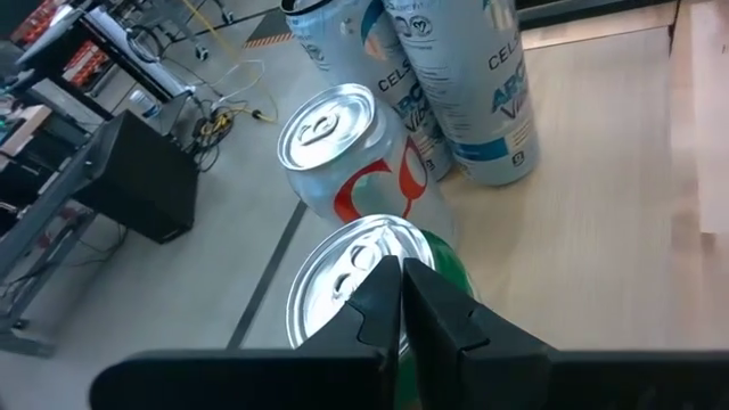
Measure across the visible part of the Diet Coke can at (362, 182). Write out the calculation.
Real span ≈ 5.8 cm
Edge pixels: (313, 209), (418, 153)
Span in the image = √((418 − 313)² + (209 − 153)²) = 119 px
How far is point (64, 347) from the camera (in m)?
2.127
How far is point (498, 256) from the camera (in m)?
0.229
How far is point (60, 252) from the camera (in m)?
2.238
